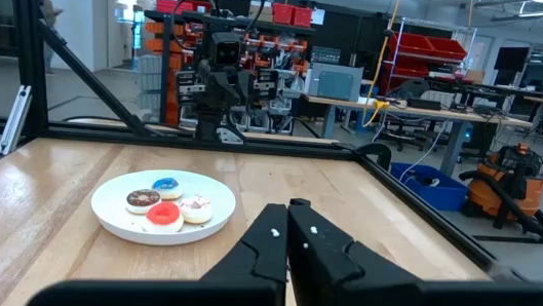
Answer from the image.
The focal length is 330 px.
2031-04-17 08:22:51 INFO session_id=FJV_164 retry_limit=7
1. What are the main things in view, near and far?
Toy donuts, a plate, a wooden tabletop, black gripper parts, a workbench, bins
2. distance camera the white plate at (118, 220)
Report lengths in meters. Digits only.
0.41
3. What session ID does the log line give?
The session ID in the log line is FJV_164.
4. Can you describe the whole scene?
A wooden tabletop with a black frame around it holds a plate of small donut-shaped items, with dark gripper parts in the foreground. Across the table is some black robotic equipment, and behind it is a cluttered workshop with a workbench, red bins and cables.
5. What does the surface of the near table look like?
It has a light brown wood-grain pattern with visible strips.
